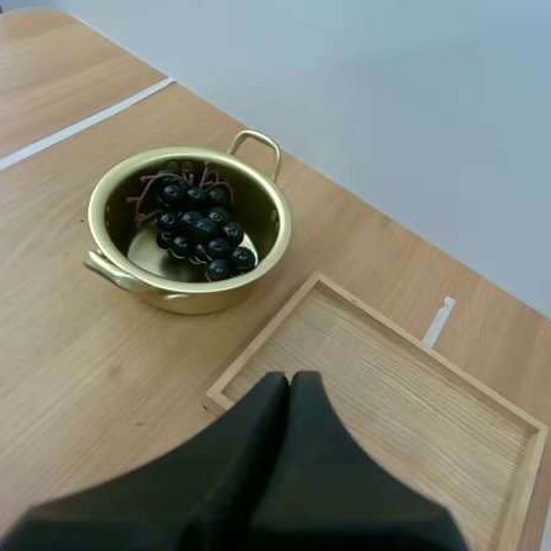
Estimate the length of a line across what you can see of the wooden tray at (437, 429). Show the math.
Real size ≈ 26.1 cm
Opposite edges: (259, 333), (532, 489)
Apparent size = √((532 − 259)² + (489 − 333)²) = 314 px
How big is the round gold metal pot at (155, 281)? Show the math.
Real size ≈ 16.4 cm
Opposite edges: (94, 249), (289, 208)
Apparent size = √((289 − 94)² + (249 − 208)²) = 199 px
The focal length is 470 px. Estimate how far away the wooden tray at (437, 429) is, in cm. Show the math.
Depth = focal length × real size ÷ apparent size = 470 × 26.1 ÷ 314 = 39.1 cm
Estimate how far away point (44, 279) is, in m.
0.401
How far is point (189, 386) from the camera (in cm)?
38.2
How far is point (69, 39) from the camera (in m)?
0.603
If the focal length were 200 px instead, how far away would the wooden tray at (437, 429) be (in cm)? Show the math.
Depth = focal length × real size ÷ apparent size = 200 × 26.1 ÷ 314 = 16.6 cm
